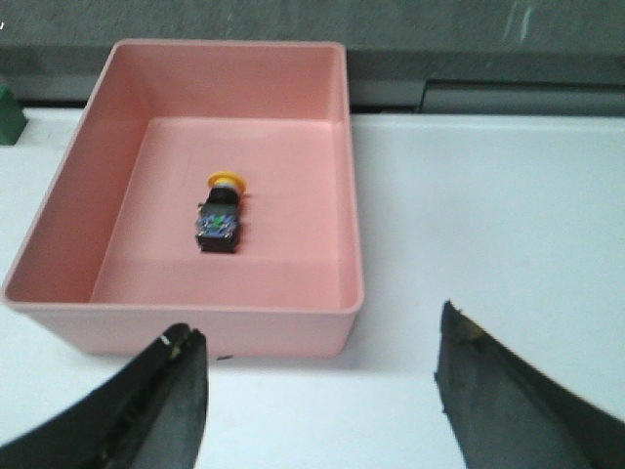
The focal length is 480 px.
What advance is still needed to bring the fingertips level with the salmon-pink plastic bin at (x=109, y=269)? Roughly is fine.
Around 30 cm forward.
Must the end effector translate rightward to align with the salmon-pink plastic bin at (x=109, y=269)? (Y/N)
N
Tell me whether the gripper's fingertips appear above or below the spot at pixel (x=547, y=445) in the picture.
The gripper's fingertips appear above the spot at pixel (x=547, y=445) in the picture.
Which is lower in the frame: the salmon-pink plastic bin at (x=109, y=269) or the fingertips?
The fingertips are lower in the frame.
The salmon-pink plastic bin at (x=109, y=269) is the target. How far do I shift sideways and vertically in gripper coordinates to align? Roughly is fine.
Move 19 cm left and 12 cm down.
